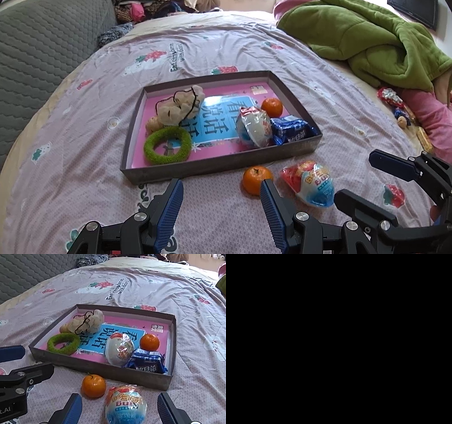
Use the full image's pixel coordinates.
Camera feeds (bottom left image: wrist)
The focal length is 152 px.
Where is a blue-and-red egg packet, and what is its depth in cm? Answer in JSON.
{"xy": [126, 408], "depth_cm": 16.9}
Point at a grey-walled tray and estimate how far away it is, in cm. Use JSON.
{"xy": [98, 368], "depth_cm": 25.8}
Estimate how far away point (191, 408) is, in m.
0.212
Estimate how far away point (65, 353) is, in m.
0.296
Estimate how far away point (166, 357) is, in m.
0.300
